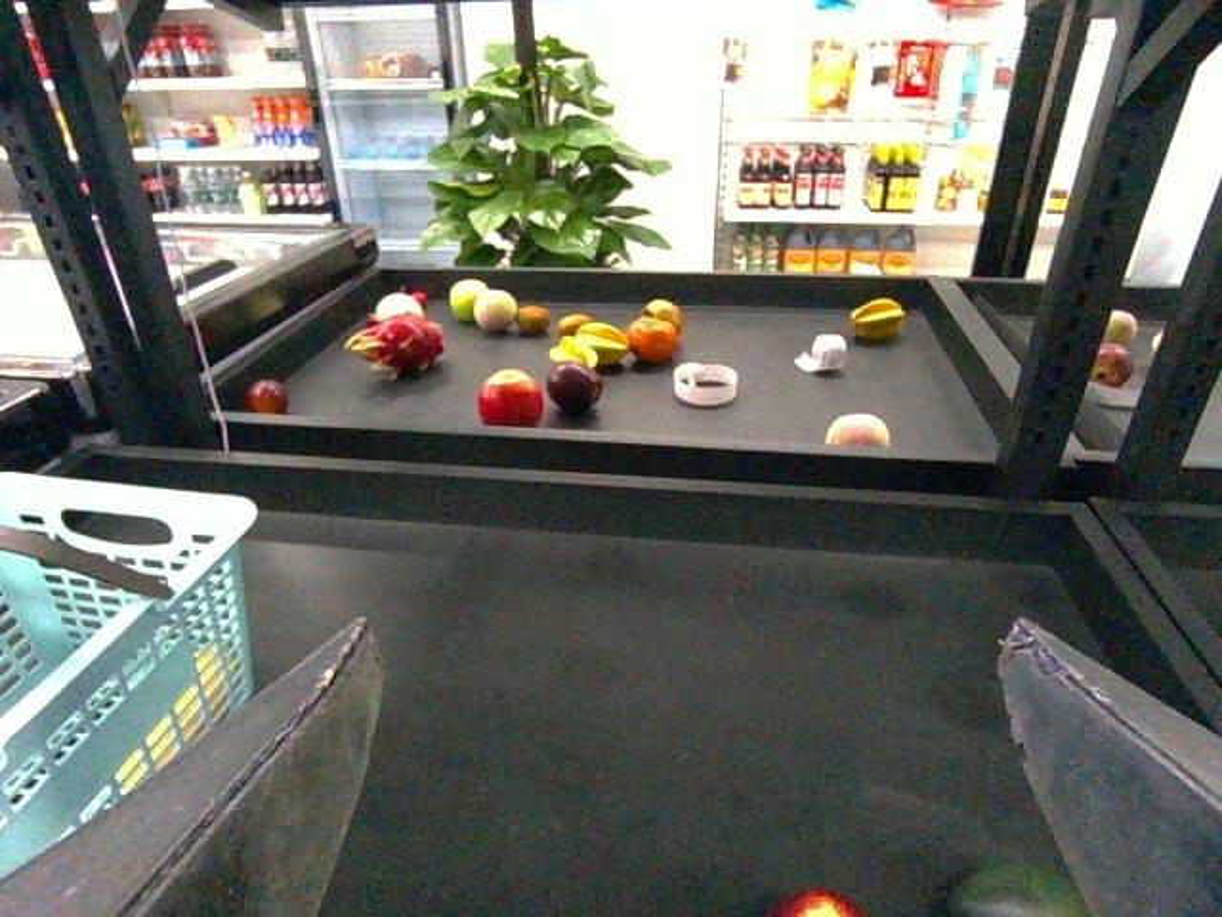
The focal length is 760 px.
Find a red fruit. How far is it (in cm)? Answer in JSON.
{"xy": [405, 342], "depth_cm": 124.7}
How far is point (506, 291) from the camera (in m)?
1.591
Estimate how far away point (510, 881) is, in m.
0.527
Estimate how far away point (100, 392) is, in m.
0.984
